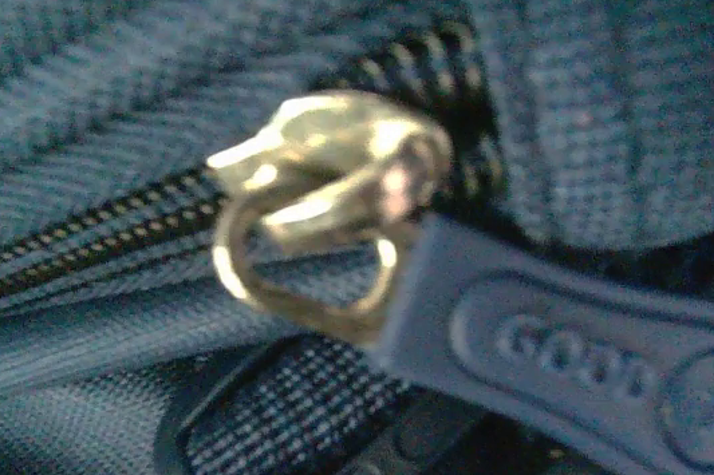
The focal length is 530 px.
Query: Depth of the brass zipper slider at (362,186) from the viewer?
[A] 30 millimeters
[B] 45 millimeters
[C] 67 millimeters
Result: B
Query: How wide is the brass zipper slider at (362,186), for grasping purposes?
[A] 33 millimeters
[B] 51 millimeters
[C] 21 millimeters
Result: C
